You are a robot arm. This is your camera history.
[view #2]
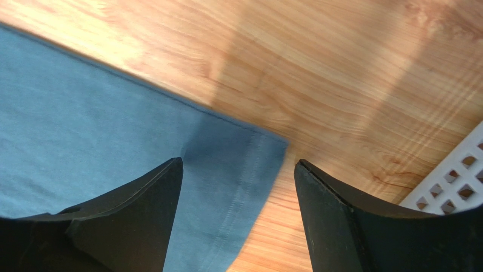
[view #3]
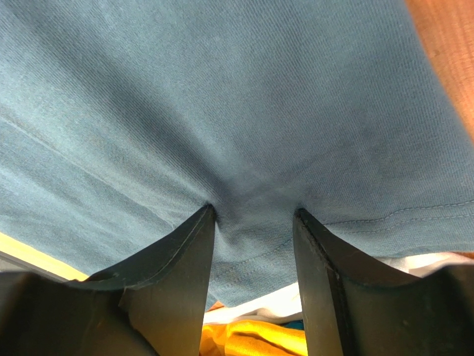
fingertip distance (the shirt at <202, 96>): 6.3 cm
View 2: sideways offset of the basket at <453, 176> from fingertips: 11.2 cm to the right
